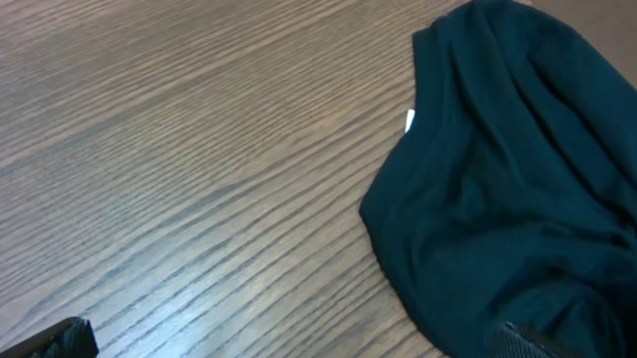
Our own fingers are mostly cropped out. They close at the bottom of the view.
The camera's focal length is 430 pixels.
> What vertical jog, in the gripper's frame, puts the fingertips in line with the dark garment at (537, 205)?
5.4 cm down.
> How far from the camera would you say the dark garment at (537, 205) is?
27.5 cm.
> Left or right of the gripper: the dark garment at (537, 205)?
Right.
